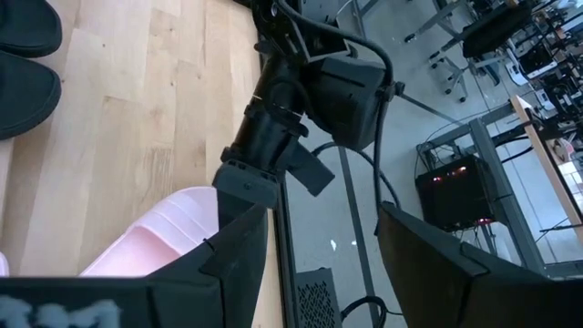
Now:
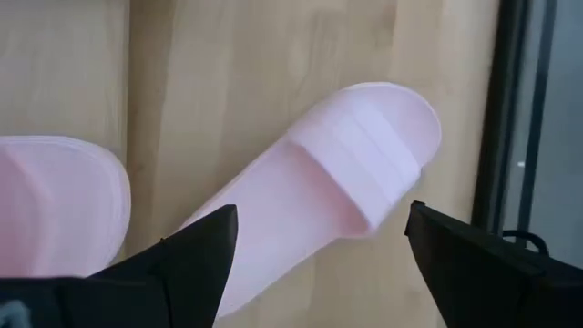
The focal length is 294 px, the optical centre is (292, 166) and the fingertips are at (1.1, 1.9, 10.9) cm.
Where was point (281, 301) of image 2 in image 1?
out of view
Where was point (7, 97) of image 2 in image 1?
out of view
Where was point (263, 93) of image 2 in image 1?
[117, 201]
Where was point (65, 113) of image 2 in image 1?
out of view
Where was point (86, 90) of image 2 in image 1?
out of view
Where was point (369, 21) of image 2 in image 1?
[189, 152]
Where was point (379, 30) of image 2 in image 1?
[197, 156]
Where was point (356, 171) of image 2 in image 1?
[184, 240]
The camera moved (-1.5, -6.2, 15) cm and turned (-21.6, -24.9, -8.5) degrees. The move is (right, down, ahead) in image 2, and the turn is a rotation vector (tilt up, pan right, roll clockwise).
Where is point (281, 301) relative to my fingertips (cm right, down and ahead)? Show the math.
Same point in image 1: out of view, so can't triangulate
Depth by eye ≈ 24.7 cm
Right of the camera = (x - centre x) × depth / focal length = (281 - 292) × 24.7 / 294 = -0.9 cm
Down from the camera = (y - centre y) × depth / focal length = (301 - 166) × 24.7 / 294 = 11.3 cm
From the fingertips = (right, down, depth) - fingertips = (-0.9, 11.3, 24.7) - (1.1, 1.9, 10.9) = (-2.0, 9.4, 13.8) cm
Between the fingers? no
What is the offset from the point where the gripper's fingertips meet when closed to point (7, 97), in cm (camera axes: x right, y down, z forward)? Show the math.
Same point in image 1: out of view, so can't triangulate
Depth by eye ≈ 17.5 cm
Right of the camera ≈ -17.2 cm
Down from the camera ≈ -4.1 cm
From the fingertips = (right, down, depth) - fingertips = (-17.2, -4.1, 17.5) - (1.1, 1.9, 10.9) = (-18.3, -6.0, 6.6) cm
Between the fingers? no
